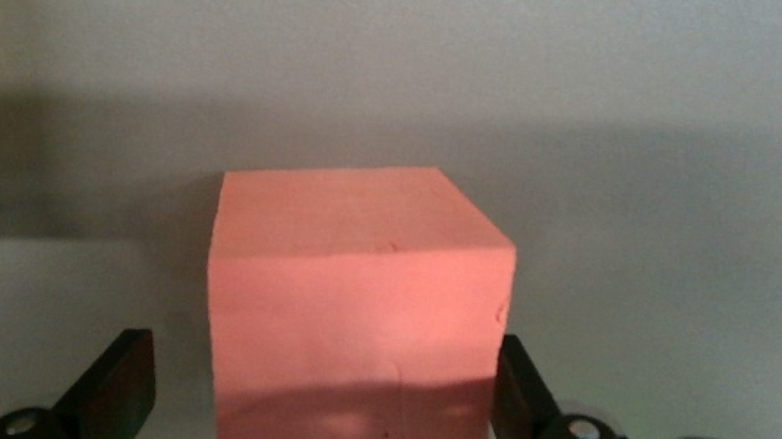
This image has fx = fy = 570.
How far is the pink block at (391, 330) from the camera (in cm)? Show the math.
True span ≈ 6.0 cm
Opposite edges: (211, 330), (503, 330)
Apparent span = 503 - 211 = 292 px
Distance from the camera = focal length × true span / apparent span = 570 × 6.0 / 292 = 11.7 cm
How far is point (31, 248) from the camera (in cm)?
15.6
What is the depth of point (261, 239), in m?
0.12
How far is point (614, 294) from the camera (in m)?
0.19
